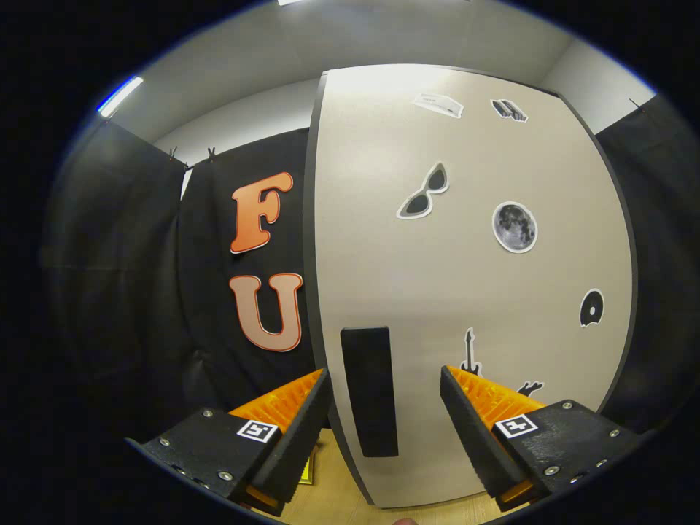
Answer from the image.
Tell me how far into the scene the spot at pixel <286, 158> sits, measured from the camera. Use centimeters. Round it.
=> 81 centimeters
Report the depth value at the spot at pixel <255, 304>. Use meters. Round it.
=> 0.75 meters
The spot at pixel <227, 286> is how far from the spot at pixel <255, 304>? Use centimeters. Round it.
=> 14 centimeters
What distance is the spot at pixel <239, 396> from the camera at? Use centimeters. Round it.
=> 71 centimeters
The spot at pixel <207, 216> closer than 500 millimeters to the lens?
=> No
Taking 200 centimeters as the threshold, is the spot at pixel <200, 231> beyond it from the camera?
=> No
